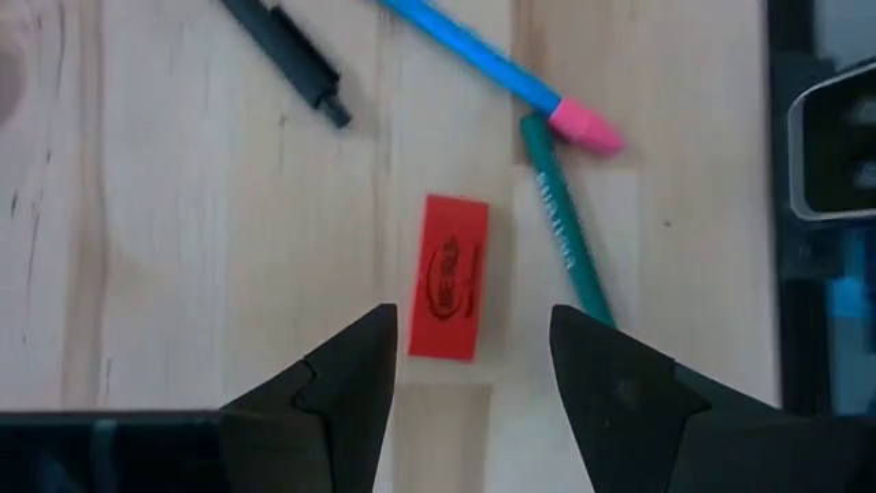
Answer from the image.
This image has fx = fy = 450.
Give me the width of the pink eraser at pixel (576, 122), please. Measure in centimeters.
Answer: 1.1 cm
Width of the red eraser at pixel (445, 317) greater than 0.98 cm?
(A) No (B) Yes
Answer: (B)
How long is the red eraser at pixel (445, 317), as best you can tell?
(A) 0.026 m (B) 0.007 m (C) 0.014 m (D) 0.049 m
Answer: (D)
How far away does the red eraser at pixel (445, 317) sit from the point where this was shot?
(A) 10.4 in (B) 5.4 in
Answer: (B)
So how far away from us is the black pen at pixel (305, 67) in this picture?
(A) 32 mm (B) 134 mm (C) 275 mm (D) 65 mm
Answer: (B)
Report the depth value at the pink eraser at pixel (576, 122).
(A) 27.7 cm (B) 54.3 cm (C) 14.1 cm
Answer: (C)
